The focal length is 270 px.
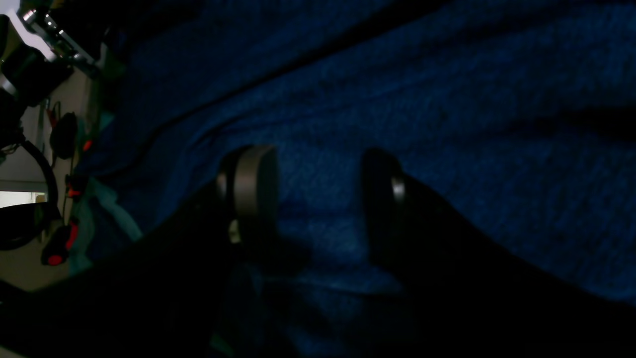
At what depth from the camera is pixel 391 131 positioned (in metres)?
0.115
